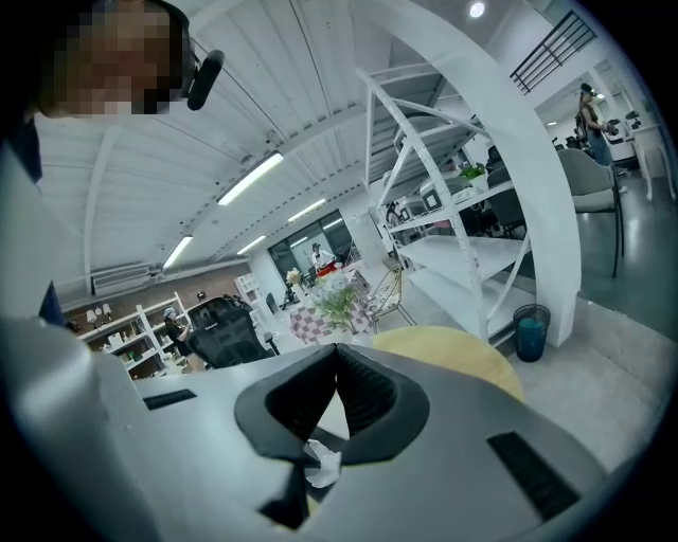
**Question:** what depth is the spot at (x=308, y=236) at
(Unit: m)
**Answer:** The camera is 4.629 meters from the spot at (x=308, y=236).

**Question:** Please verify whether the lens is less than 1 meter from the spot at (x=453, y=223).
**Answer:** yes

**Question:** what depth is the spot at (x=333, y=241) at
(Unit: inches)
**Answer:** Around 191.1 inches.

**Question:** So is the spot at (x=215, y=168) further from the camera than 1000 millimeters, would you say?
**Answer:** yes

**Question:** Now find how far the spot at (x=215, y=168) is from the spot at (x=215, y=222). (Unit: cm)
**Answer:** That's roughly 165.2 centimeters.

